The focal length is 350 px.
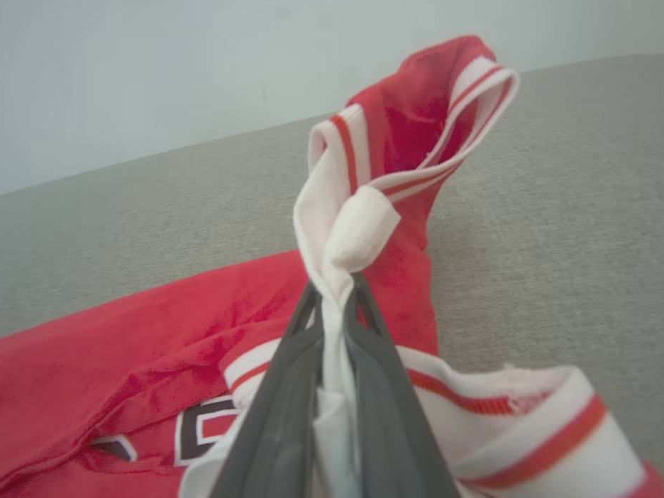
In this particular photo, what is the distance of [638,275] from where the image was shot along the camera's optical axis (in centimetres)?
13.6

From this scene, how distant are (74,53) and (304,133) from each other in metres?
0.41

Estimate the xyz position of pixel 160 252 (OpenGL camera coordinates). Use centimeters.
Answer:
(-11.1, -0.3, -23.1)

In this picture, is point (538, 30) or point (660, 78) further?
point (538, 30)

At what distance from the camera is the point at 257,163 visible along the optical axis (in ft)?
0.99

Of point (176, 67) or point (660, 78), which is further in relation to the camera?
point (176, 67)

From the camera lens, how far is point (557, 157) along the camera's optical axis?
0.21m

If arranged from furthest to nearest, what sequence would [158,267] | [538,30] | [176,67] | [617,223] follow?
[176,67], [538,30], [158,267], [617,223]

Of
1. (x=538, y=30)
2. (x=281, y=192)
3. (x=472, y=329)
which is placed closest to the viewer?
(x=472, y=329)

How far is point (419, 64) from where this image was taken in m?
0.12

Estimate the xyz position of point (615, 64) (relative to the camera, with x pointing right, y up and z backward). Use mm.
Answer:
(272, 178, -320)

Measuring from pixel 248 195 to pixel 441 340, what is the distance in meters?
0.18

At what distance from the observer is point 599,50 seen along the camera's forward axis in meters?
0.46

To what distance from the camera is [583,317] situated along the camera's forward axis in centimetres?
12.9

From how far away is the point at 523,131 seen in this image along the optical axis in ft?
0.79

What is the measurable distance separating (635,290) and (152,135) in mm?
631

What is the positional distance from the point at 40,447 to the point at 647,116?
0.39 metres

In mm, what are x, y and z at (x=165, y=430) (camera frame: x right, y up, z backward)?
(-67, -73, -136)

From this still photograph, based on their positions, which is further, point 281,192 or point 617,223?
point 281,192

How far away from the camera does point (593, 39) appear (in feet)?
1.49

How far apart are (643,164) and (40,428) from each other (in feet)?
1.10

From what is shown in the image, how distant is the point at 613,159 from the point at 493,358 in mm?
156

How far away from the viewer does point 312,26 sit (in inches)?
18.68
